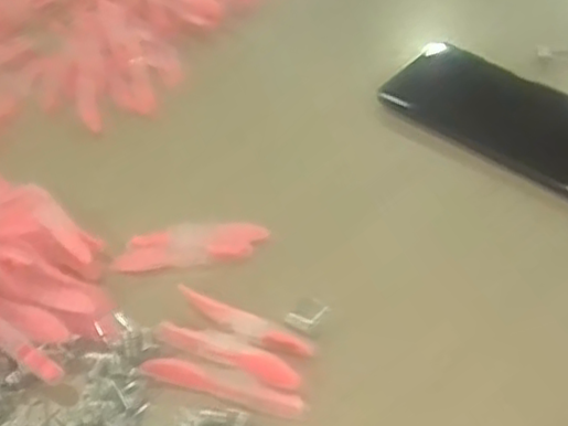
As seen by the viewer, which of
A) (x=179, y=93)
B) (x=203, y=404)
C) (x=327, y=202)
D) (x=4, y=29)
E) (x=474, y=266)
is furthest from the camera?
(x=4, y=29)

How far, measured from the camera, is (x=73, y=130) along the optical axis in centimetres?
50.5

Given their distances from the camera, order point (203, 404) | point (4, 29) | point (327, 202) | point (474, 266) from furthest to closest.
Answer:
point (4, 29) > point (327, 202) > point (474, 266) > point (203, 404)

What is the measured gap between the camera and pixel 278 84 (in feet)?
1.711

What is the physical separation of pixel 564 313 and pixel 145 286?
0.216 meters

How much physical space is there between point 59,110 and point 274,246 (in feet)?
0.657

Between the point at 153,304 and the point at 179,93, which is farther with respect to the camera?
the point at 179,93

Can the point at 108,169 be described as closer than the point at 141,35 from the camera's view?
Yes

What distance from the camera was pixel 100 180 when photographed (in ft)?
1.552

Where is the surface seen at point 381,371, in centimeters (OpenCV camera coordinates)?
(4.5, 7.4, 35.6)

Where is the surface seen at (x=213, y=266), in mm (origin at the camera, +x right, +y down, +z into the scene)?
(-39, 29, 413)

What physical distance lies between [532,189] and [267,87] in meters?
0.187

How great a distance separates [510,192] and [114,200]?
0.765ft

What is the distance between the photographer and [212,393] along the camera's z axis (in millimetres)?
355

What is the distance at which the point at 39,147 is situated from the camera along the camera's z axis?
0.495m

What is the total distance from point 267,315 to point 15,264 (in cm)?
13.4

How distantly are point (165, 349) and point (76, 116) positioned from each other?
8.30 inches

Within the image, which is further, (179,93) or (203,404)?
(179,93)

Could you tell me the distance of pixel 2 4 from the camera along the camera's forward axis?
606 millimetres

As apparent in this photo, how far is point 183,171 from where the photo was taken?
0.470m

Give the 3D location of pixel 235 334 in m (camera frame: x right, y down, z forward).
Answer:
(-0.024, 0.061, 0.377)

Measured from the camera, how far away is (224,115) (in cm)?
50.6

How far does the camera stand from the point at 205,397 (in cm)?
35.4
